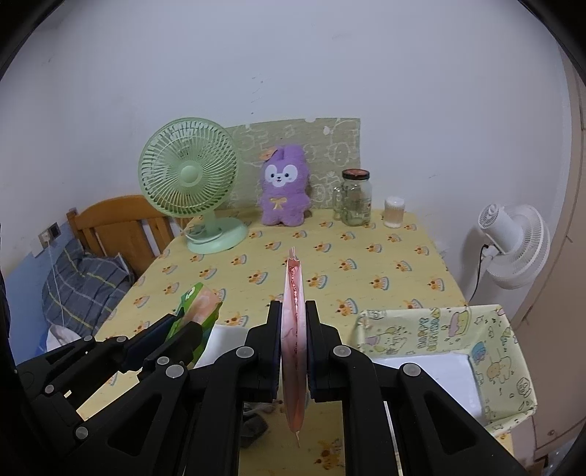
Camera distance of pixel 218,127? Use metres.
~0.375 metres
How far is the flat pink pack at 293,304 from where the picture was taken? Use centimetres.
~9.5 centimetres
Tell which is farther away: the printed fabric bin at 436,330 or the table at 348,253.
the table
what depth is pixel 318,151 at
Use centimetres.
~59.2 centimetres
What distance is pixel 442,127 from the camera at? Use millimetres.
~478 millimetres
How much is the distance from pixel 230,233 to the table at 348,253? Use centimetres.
~29.7 centimetres
